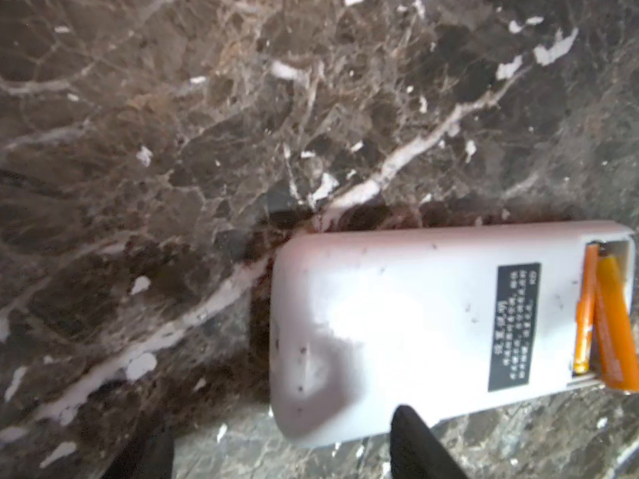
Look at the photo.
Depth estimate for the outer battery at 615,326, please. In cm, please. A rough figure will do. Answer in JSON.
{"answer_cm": 15}
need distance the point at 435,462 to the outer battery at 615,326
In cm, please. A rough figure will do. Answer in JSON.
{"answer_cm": 10}
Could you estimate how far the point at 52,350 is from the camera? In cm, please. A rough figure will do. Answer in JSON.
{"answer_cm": 9}
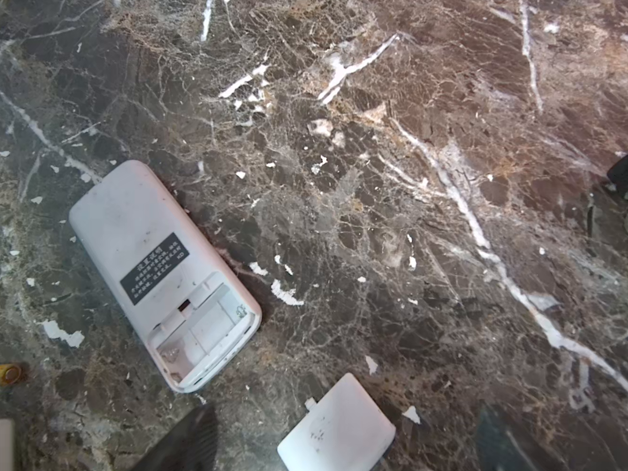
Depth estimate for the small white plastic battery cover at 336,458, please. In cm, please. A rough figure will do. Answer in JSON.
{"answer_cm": 15}
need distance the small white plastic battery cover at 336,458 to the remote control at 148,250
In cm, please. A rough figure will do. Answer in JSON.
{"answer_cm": 14}
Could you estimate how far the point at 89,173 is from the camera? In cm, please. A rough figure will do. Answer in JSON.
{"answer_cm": 24}
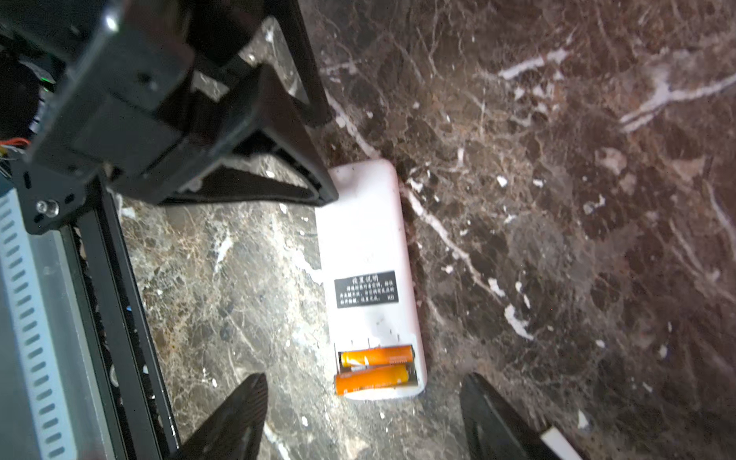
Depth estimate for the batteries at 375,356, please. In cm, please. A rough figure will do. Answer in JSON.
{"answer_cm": 15}
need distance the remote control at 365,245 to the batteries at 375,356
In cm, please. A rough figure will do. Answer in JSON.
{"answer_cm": 6}
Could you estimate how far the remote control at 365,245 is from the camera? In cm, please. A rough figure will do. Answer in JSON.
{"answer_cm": 16}
